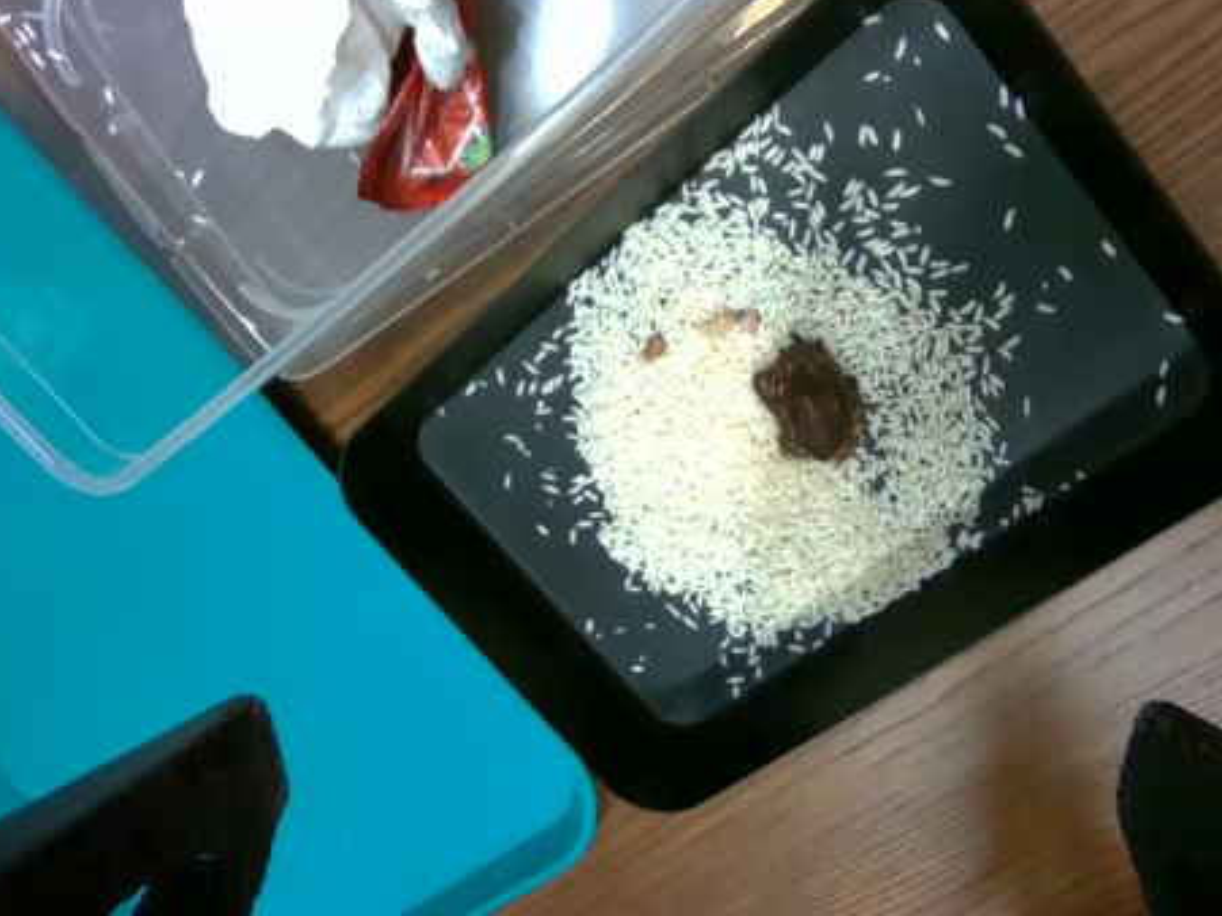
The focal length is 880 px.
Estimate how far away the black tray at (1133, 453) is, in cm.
30.0
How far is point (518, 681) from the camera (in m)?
0.334
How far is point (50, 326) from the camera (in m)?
0.362
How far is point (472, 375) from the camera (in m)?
0.337
